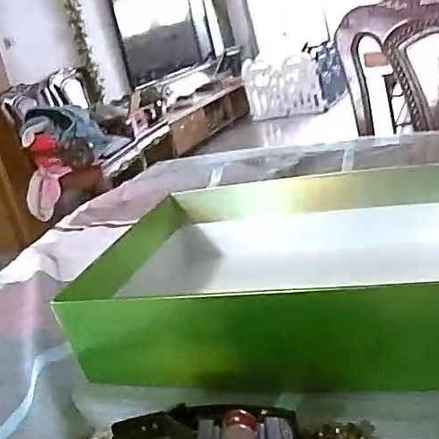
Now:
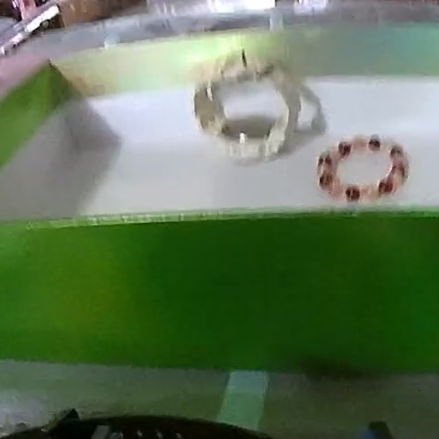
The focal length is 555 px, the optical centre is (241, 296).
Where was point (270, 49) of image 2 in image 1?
[330, 188]
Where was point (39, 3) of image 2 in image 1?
[151, 122]
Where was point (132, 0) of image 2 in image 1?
[238, 119]
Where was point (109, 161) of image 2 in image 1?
[214, 264]
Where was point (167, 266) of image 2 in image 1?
[242, 320]
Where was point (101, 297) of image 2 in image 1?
[205, 340]
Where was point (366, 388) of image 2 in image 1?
[361, 398]
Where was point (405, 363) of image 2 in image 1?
[384, 382]
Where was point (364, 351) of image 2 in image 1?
[358, 374]
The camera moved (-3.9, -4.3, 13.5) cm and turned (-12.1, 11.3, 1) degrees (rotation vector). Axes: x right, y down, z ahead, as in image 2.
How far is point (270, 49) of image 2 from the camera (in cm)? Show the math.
Same point in image 1: (330, 188)
Lens distortion: too large to triangulate
Depth ~ 31.4 cm
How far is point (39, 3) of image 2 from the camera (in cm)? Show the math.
Same point in image 1: (151, 122)
Lens distortion: too large to triangulate
Depth ~ 319.7 cm
